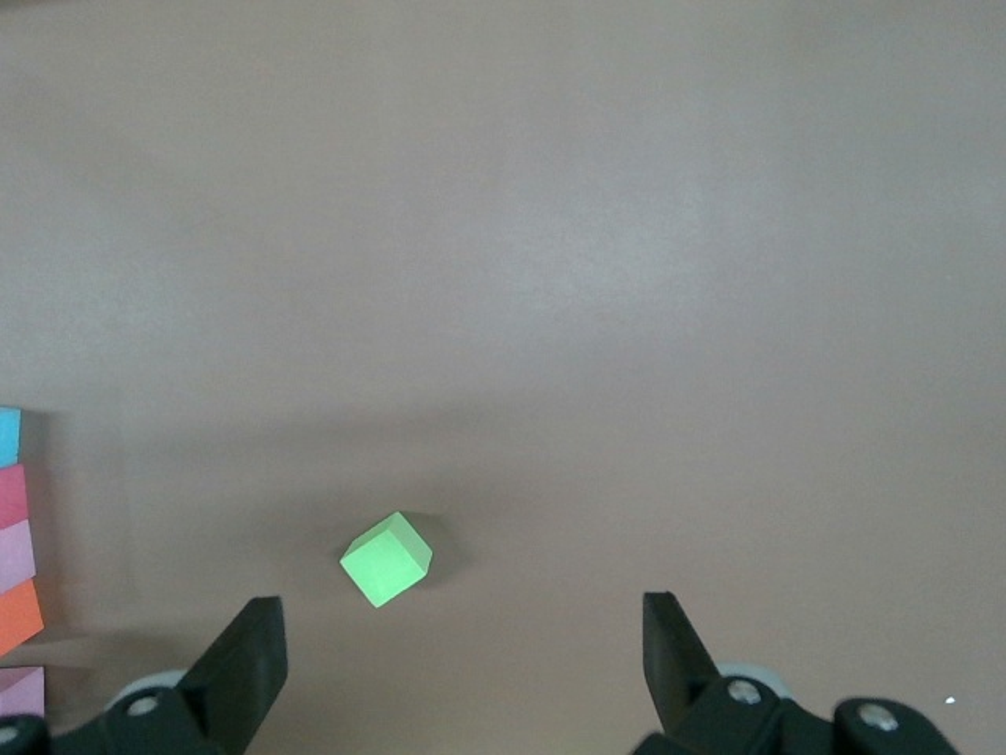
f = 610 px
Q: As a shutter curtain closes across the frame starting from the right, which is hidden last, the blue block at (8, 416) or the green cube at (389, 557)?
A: The blue block.
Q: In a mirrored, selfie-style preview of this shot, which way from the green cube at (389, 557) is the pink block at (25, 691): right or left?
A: Right.
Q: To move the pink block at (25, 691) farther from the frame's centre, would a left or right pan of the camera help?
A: Right.
